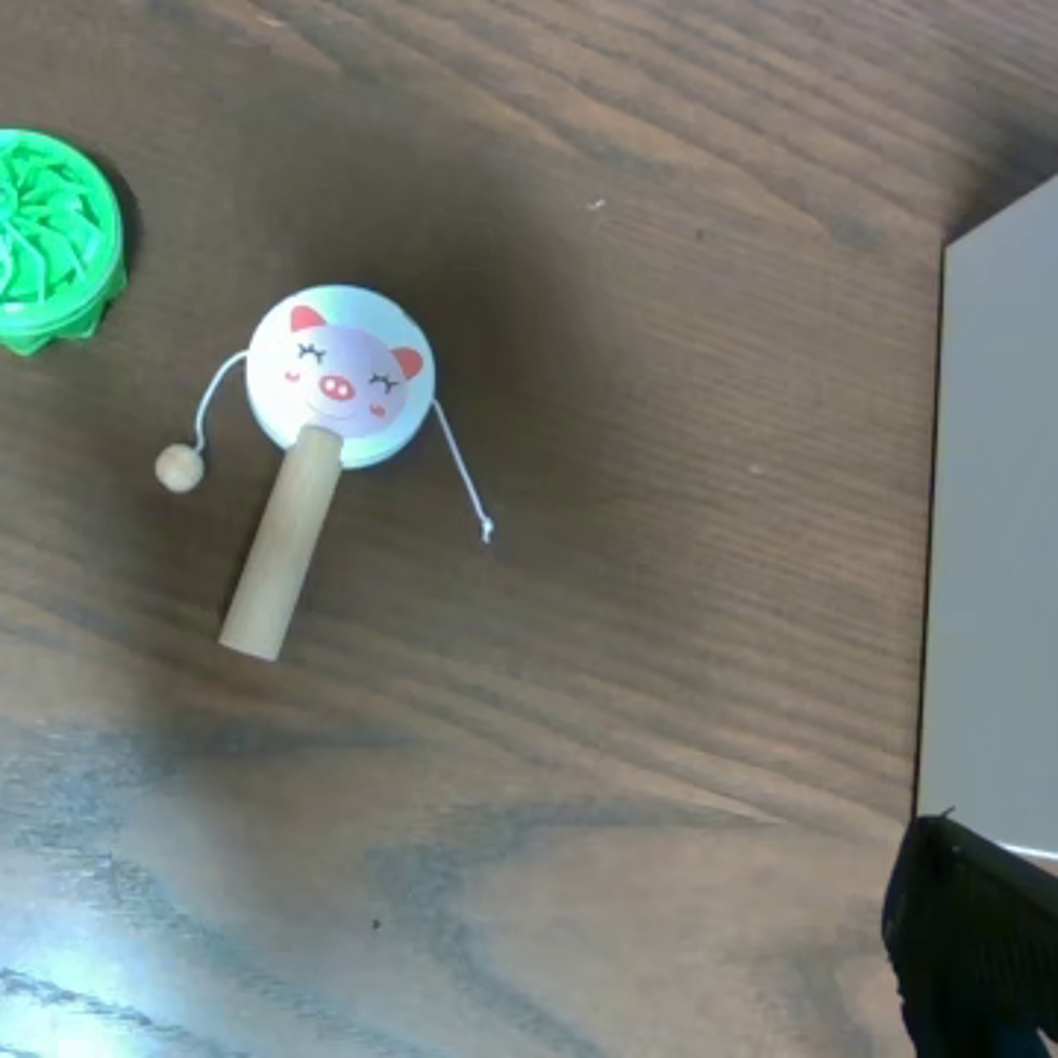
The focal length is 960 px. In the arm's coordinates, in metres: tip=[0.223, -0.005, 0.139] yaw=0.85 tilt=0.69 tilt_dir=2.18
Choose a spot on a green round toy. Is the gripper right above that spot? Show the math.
Green round toy: pixel (13, 239)
Where the gripper would land: (293, 787)
Gap right in the image ~ -0.073 m
Gap up in the image ~ 0.127 m
Image right, in the arm's axes = (cos(yaw), sin(yaw)) = (cos(0.85), sin(0.85)) = (0.660, 0.751)
Image up, in the arm's axes = (-sin(yaw), cos(yaw)) = (-0.751, 0.660)
Move = gap right * image right + gap up * image up = -0.073 * (0.660, 0.751) + 0.127 * (-0.751, 0.660) = (-0.144, 0.029) m
New position = tip + move = (0.223, -0.005) + (-0.144, 0.029) = (0.079, 0.024) m
Length of the move = sqrt((-0.144)**2 + 0.029**2) = 0.147 m
Lined up (within 0.02 m)? 0.147 >= 0.02, so no
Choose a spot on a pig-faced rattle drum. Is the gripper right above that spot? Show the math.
Pig-faced rattle drum: pixel (339, 383)
Where the gripper would land: (293, 787)
Gap right in the image ~ 0.007 m
Gap up in the image ~ 0.103 m
Image right, in the arm's axes = (cos(yaw), sin(yaw)) = (cos(0.85), sin(0.85)) = (0.660, 0.751)
Image up, in the arm's axes = (-sin(yaw), cos(yaw)) = (-0.751, 0.660)
Move = gap right * image right + gap up * image up = 0.007 * (0.660, 0.751) + 0.103 * (-0.751, 0.660) = (-0.073, 0.073) m
New position = tip + move = (0.223, -0.005) + (-0.073, 0.073) = (0.150, 0.068) m
Length of the move = sqrt((-0.073)**2 + 0.073**2) = 0.103 m
Lined up (within 0.02 m)? 0.103 >= 0.02, so no
